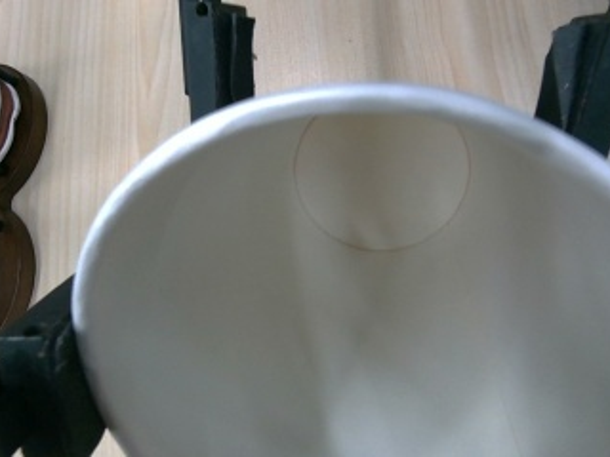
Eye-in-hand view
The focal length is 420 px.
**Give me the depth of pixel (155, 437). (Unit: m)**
Approximately 0.074 meters.

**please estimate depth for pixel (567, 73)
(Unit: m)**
Approximately 0.072 meters.

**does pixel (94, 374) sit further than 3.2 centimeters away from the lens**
Yes.

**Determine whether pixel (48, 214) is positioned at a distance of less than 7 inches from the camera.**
No.

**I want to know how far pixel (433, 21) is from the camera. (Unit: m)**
Somewhere near 0.215 meters.

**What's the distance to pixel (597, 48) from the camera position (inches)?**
Around 2.7 inches.

